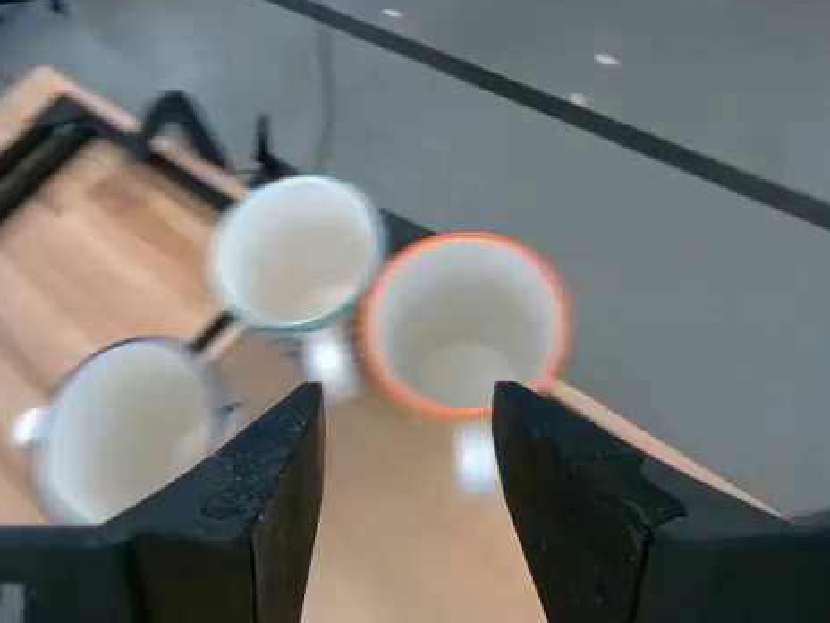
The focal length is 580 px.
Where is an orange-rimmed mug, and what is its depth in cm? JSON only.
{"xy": [465, 317], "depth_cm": 30.1}
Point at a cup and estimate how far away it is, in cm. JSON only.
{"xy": [299, 237], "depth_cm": 30.5}
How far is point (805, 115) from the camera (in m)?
1.450
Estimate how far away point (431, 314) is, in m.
0.291
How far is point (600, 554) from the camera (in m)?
0.069
